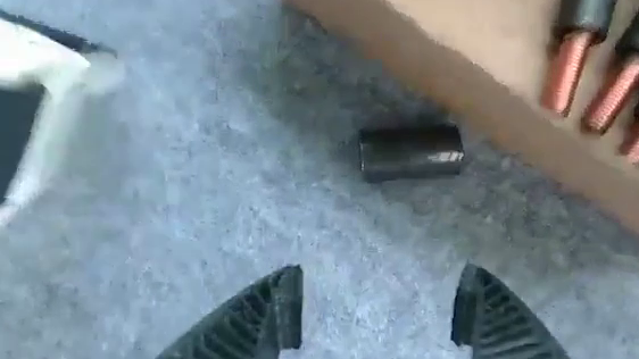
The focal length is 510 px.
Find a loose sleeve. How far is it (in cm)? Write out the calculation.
Location: (412, 152)
Edges: (359, 156), (463, 148)
Apparent size = √((463 − 359)² + (156 − 148)²) = 104 px
True size ≈ 3.7 cm
Depth = focal length × true size ÷ apparent size = 510 × 3.7 ÷ 104 = 18.1 cm
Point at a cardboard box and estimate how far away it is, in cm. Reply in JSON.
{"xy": [478, 102], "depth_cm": 16.5}
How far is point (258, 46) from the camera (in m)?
0.205
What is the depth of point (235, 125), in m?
0.200
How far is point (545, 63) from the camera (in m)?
0.195
